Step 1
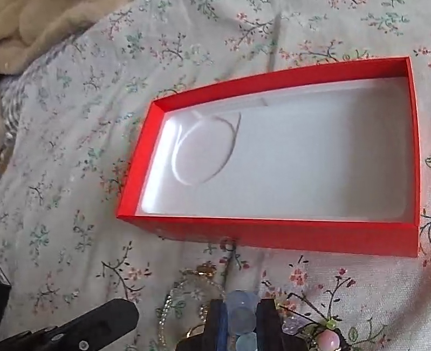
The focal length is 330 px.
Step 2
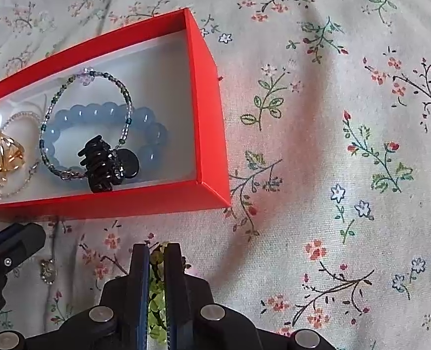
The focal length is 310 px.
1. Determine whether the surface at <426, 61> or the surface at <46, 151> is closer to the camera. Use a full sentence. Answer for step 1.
Between the surface at <426, 61> and the surface at <46, 151>, the one closer to the camera is the surface at <426, 61>.
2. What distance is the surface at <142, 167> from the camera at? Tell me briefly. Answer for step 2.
Measured from the camera, the surface at <142, 167> is 13.8cm away.
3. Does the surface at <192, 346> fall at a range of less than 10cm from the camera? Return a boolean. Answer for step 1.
True
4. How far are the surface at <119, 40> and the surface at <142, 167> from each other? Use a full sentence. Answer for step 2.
Going straight from the surface at <119, 40> to the surface at <142, 167> covers 7.7cm.
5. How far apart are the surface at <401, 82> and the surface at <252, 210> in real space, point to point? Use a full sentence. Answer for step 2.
The distance from the surface at <401, 82> to the surface at <252, 210> is 12.7cm.
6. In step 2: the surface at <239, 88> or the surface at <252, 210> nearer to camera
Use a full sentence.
In the depth comparison of the surface at <239, 88> and the surface at <252, 210>, the closer one is the surface at <252, 210>.
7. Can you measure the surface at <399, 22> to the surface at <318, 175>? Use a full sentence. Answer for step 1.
A straight line from the surface at <399, 22> to the surface at <318, 175> would be 19.8cm long.
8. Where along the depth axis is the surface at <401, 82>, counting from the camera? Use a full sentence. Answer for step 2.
Along the camera's viewing axis, the surface at <401, 82> is 16.4cm out.
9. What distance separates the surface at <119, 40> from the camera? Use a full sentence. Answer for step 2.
The z-distance from the camera to the surface at <119, 40> is 15.4cm.
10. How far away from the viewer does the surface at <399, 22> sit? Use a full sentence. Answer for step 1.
The distance from the camera to the surface at <399, 22> is 24.7cm.
